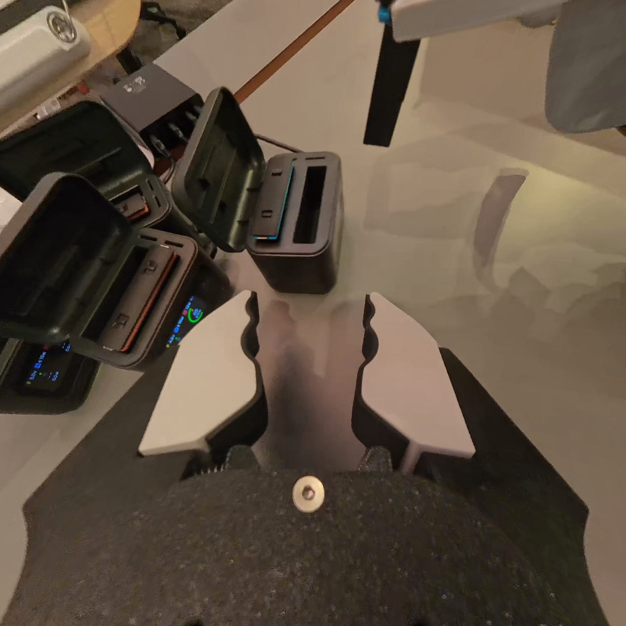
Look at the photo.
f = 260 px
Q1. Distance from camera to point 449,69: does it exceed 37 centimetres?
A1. no

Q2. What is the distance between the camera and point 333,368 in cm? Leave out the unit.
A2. 16.0

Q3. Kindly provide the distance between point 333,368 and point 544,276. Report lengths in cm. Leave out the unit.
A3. 14.1

